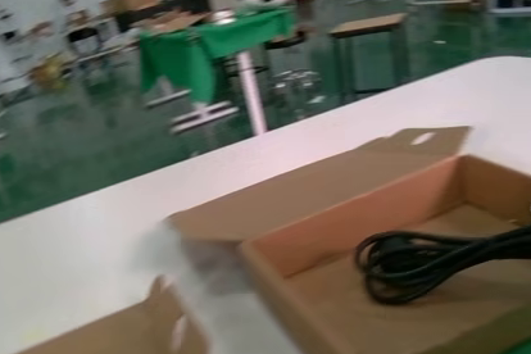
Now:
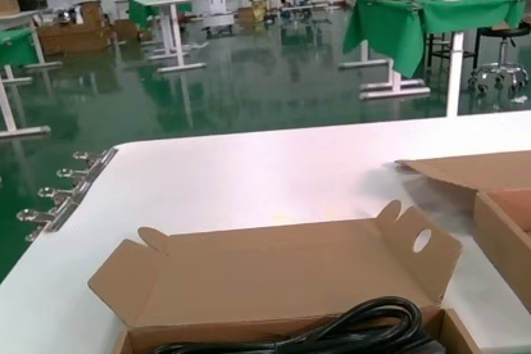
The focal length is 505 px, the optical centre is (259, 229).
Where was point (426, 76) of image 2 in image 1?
[230, 97]
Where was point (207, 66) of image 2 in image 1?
[9, 135]
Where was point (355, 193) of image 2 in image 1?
[128, 269]
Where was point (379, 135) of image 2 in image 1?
[151, 188]
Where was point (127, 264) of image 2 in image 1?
out of view
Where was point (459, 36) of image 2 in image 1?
[245, 55]
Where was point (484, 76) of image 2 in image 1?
[280, 85]
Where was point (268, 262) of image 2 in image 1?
out of view
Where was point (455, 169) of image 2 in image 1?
[221, 217]
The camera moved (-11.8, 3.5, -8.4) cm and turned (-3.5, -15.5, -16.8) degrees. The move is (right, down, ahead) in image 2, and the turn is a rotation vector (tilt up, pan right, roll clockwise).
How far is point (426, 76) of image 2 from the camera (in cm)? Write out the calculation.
Match in image 1: (230, 97)
Lens distortion: small
Without the rotation = (230, 97) rotated by (3.5, 15.5, 16.8) degrees = (414, 77)
Disparity in x = 414 - 426 = -12 px
Pixels from centre = 414 - 259 = 155 px
Depth = (focal length * move right - pixels from centre * move ahead) / disparity = (505 * (-11.8) - 155 * (-8.4)) / (-12) = (-5959 - (-1302)) / (-12) = -4657 / (-12) = 388.1 cm
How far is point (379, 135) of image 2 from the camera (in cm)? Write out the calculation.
Match in image 1: (151, 188)
Lens distortion: small
Without the rotation = (151, 188) rotated by (3.5, 15.5, 16.8) degrees = (308, 149)
Disparity in x = 308 - 379 = -71 px
Pixels from centre = 308 - 259 = 49 px
Depth = (focal length * move right - pixels from centre * move ahead) / disparity = (505 * (-11.8) - 49 * (-8.4)) / (-71) = (-5959 - (-411.6)) / (-71) = -5547.4 / (-71) = 78.1 cm
